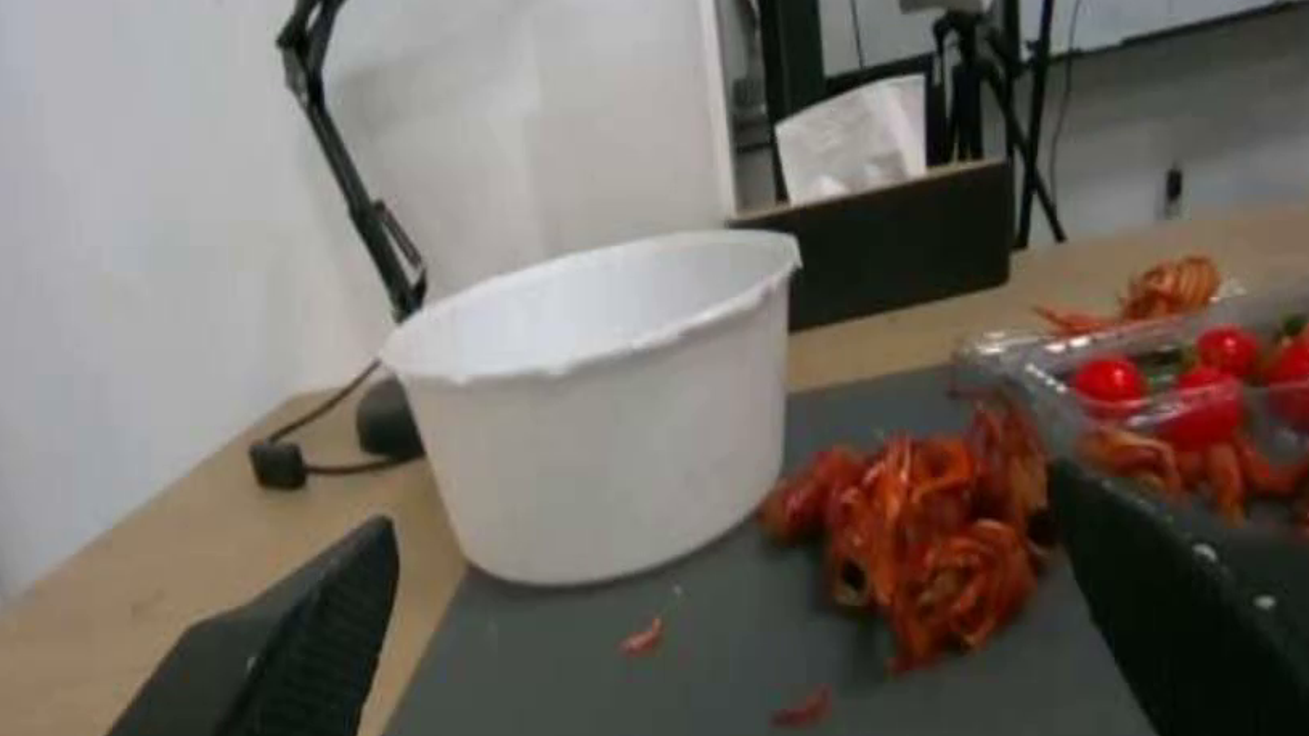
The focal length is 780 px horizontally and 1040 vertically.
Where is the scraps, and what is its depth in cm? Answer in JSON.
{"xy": [924, 534], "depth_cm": 31.1}
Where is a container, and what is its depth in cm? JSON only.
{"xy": [1247, 359], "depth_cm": 37.4}
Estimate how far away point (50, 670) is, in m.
0.452
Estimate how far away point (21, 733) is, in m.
0.402
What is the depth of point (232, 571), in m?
0.517
